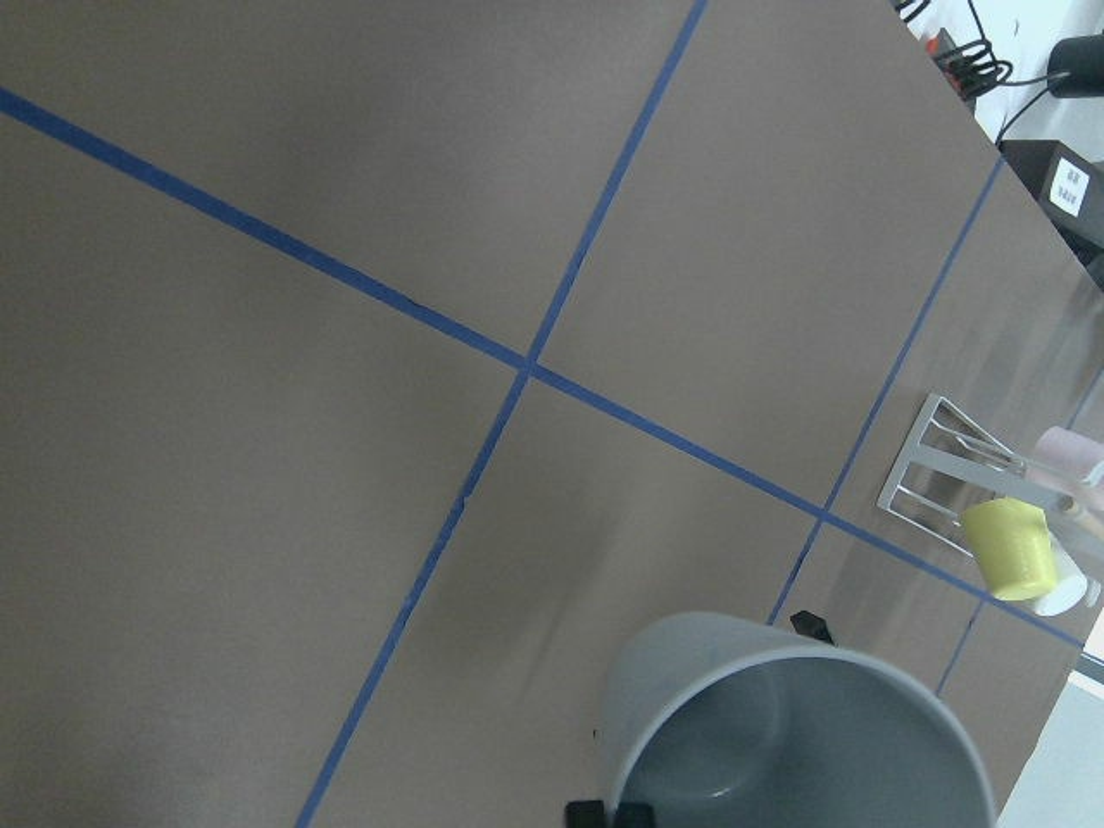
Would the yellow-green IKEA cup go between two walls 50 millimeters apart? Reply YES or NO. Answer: NO
